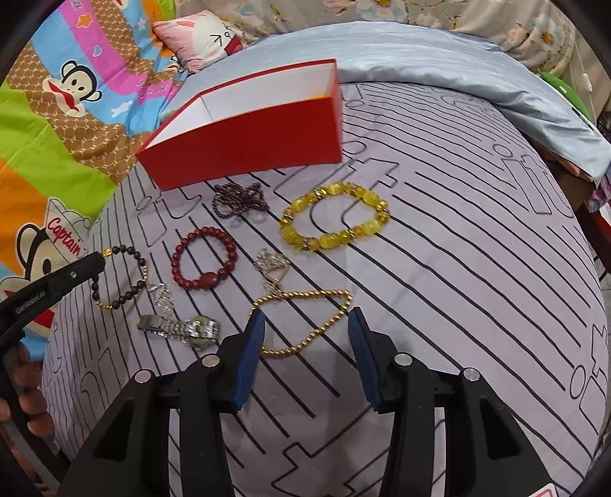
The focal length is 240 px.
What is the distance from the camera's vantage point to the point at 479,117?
0.711 ft

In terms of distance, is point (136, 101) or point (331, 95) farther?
point (136, 101)

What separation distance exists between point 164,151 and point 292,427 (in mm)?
266

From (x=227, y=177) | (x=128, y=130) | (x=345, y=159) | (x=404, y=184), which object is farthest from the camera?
(x=128, y=130)

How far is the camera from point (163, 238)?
0.679ft

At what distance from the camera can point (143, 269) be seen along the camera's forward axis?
0.193 metres

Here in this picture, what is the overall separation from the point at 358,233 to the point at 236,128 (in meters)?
0.136

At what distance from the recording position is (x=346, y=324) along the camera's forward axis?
0.434ft

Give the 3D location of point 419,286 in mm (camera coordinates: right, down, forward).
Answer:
(69, 18, 133)

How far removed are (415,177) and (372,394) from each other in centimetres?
17.3

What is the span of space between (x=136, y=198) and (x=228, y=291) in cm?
24.2

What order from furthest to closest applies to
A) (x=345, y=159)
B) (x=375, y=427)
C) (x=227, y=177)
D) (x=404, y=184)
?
(x=227, y=177), (x=345, y=159), (x=404, y=184), (x=375, y=427)

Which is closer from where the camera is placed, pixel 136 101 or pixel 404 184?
pixel 404 184

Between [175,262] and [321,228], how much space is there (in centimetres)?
12.6

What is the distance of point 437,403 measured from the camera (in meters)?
0.061

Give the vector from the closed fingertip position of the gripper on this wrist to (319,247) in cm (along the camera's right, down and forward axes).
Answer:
(0.8, -4.3, 3.5)

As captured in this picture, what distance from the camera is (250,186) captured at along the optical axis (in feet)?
0.700

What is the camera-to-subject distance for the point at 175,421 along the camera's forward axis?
4.45 inches

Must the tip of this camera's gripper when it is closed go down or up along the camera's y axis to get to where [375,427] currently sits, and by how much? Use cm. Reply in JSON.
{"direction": "down", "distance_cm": 5.3}

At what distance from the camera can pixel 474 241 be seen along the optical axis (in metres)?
0.137

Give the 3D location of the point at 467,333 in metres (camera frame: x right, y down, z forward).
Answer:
(0.094, 0.045, 0.111)

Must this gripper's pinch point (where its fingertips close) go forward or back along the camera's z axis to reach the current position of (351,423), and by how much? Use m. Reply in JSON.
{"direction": "back", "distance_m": 0.027}

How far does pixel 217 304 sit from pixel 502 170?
28.2cm

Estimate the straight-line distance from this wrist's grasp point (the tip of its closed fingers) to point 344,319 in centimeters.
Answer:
2.1

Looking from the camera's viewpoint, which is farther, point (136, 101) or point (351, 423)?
point (136, 101)

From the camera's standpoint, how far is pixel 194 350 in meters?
0.142

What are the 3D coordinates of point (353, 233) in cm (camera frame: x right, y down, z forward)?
(3.2, -1.6, 16.0)
